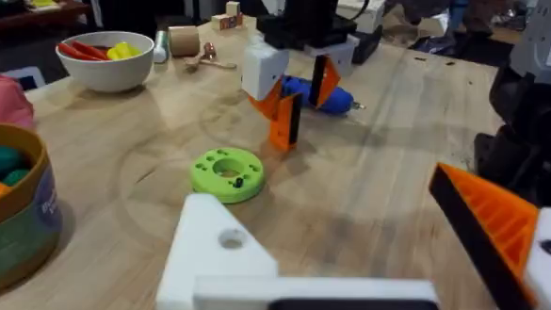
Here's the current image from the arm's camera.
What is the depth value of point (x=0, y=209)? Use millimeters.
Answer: 251 millimeters.
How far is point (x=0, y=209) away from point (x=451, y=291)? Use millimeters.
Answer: 387 millimeters.
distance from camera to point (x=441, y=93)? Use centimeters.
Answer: 69.2 centimeters.
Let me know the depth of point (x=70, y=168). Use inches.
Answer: 16.9 inches.
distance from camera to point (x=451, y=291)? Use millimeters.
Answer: 325 millimeters.
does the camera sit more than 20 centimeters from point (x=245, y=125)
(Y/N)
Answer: Y.
